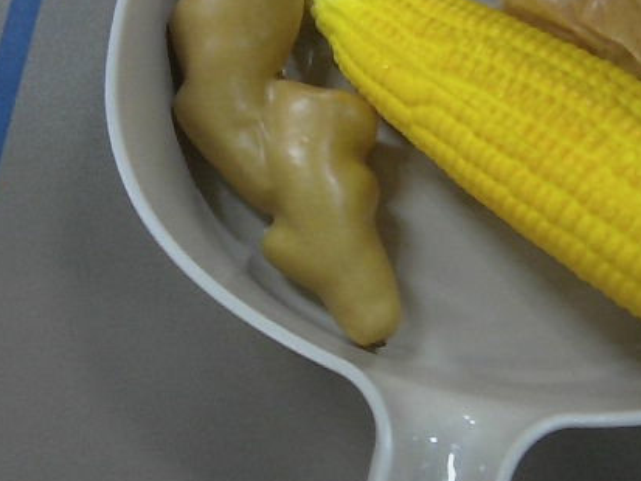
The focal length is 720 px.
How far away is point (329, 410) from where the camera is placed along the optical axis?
0.731ft

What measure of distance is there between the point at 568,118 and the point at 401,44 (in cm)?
5.1

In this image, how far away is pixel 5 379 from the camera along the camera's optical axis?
0.23 m

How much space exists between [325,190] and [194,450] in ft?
0.29

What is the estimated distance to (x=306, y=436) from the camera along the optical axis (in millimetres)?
221

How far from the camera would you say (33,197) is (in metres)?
0.24

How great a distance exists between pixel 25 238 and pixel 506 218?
0.495 ft

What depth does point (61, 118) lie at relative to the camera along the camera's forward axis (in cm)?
24.7

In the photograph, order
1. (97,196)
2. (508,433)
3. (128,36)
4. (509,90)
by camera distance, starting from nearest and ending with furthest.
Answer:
(508,433)
(509,90)
(128,36)
(97,196)

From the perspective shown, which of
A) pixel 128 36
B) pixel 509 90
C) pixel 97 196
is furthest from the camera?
pixel 97 196

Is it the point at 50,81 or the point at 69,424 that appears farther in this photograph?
the point at 50,81

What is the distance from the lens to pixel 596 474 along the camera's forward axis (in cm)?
21.5

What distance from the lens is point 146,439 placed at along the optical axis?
8.80 inches

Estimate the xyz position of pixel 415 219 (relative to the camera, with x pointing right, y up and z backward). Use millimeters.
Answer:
(30, 7, -228)

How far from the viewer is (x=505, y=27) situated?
0.644ft

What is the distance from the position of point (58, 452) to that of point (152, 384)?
0.03m

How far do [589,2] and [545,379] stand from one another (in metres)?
0.11

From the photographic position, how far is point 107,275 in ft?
0.77

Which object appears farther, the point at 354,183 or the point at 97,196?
the point at 97,196

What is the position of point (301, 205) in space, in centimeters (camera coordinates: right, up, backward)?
(-0.5, 1.0, -20.1)

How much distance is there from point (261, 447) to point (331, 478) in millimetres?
23

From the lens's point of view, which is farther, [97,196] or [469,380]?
[97,196]

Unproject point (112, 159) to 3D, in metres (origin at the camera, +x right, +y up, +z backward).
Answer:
(-0.067, 0.026, -0.243)
